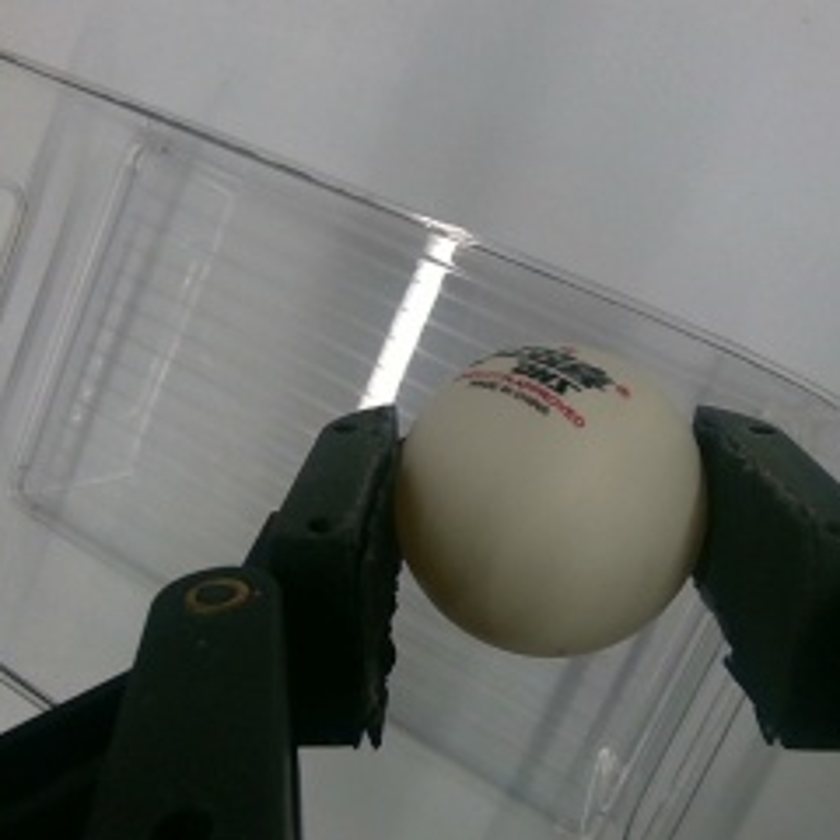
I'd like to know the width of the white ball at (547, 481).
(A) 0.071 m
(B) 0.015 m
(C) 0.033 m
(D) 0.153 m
C
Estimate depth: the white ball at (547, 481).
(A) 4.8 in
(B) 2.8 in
B
